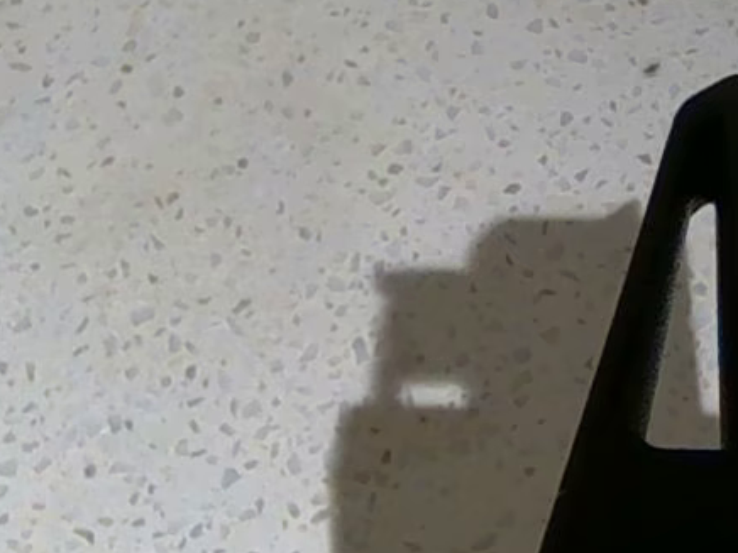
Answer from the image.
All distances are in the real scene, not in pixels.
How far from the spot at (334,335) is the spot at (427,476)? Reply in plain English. Measured in 3D, the distance from the spot at (427,476) to the spot at (334,335) is 0.04 m.
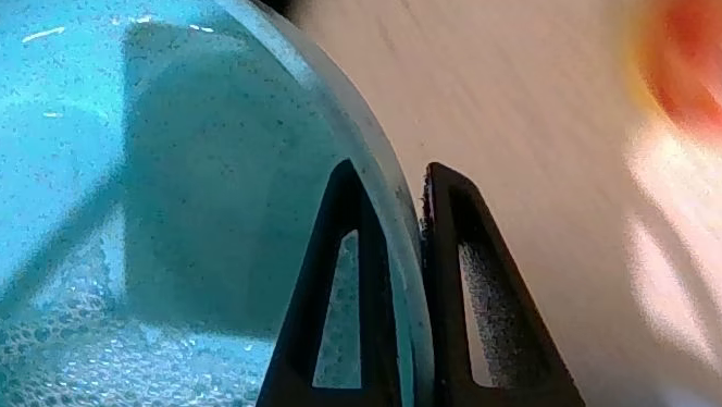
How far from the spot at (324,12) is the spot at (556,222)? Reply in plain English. Measured in 3D, the distance from the spot at (556,222) to the spot at (324,12) is 0.10 m.
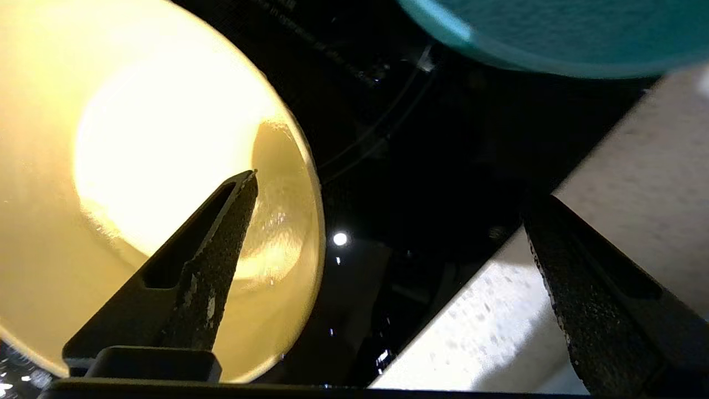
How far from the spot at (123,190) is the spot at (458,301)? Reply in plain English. Measured in 3D, the distance from the spot at (458,301) to the spot at (123,190) is 0.15 m.
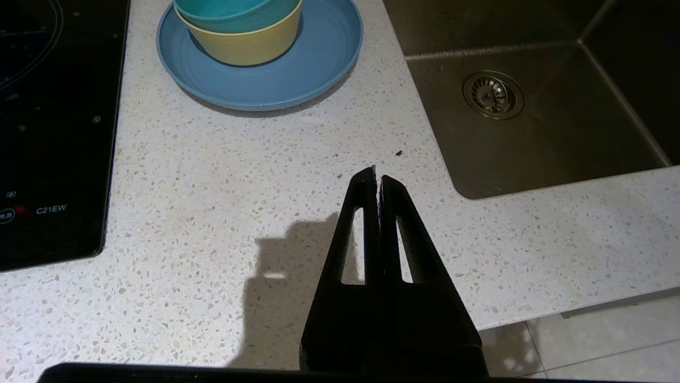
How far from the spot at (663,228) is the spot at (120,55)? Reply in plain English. Measured in 3D, the distance from the spot at (120,55) to the spot at (663,228) is 0.53 m.
